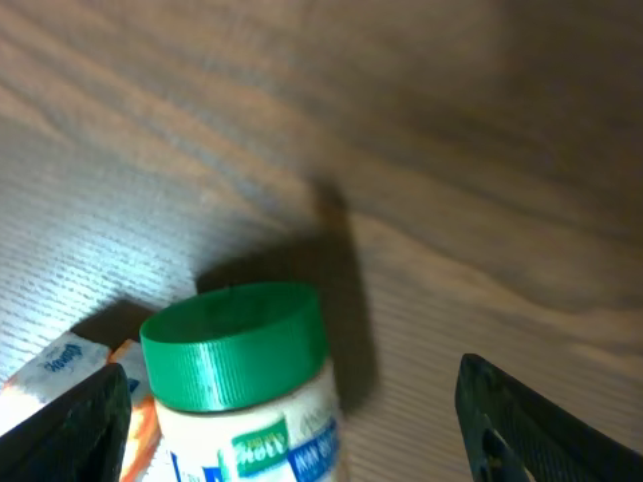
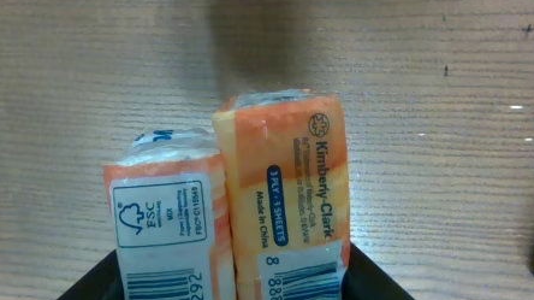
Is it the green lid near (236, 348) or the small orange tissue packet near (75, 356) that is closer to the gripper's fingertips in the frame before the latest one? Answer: the green lid
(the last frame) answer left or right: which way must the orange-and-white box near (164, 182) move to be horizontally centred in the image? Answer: right
